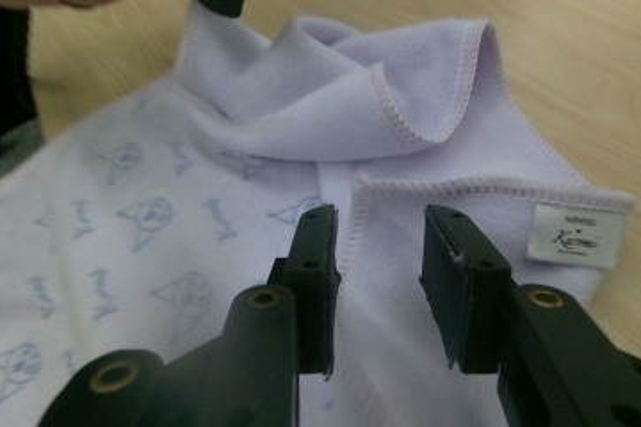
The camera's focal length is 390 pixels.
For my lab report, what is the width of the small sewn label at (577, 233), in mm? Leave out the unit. 17
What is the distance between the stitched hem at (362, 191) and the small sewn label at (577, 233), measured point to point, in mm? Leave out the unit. 76
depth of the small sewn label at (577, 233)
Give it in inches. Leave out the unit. 5
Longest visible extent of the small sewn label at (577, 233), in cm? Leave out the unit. 3
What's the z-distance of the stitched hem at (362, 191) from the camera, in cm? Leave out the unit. 15
